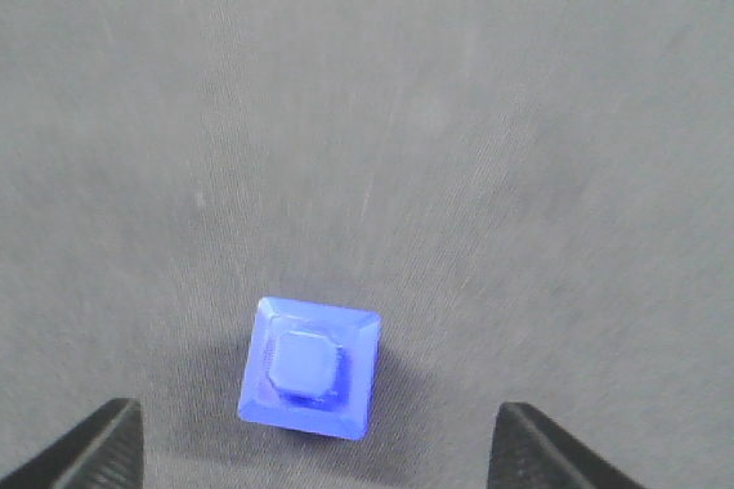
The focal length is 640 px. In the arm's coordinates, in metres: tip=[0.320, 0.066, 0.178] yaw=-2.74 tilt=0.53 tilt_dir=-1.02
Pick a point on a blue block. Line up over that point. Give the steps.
Blue block: pixel (312, 357)
Spot straight below the gripper: (341, 418)
Gap right in the picture ≈ -0.010 m
Gap up in the picture ≈ 0.020 m
Picture right, in the arm's axes = (cos(yaw), sin(yaw)) = (cos(-2.74), sin(-2.74)) = (-0.920, -0.391)
Picture up, in the arm's axes = (-sin(yaw), cos(yaw)) = (0.391, -0.920)
Move = gap right × picture right + gap up × picture up = -0.010 × (-0.920, -0.391) + 0.020 × (0.391, -0.920) = (0.017, -0.014) m
Target = tip + move = (0.320, 0.066) + (0.017, -0.014) = (0.337, 0.052) m
Distance to move = √(0.017² + (-0.014)²) = 0.022 m
Already lined up (within 0.02 m)? 0.022 ≥ 0.02, so no
